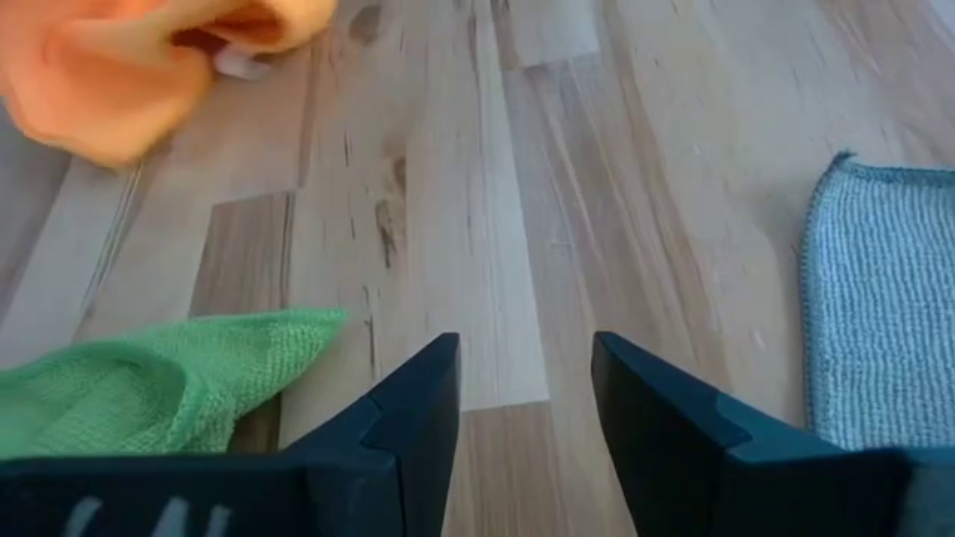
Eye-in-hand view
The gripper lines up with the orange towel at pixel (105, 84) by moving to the left.
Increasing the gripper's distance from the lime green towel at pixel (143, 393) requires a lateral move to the right.
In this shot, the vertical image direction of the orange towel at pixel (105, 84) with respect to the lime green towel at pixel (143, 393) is up.
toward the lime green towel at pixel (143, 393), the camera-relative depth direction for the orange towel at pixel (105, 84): closer
